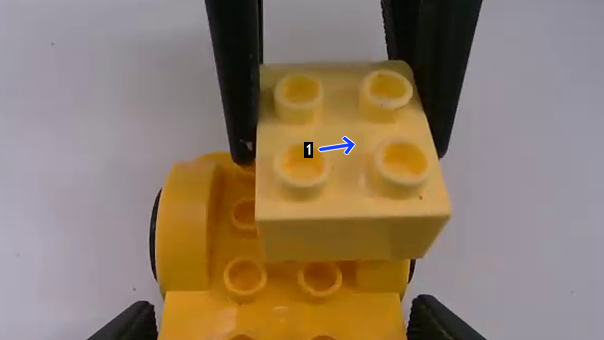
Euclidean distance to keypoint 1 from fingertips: 0.05 m
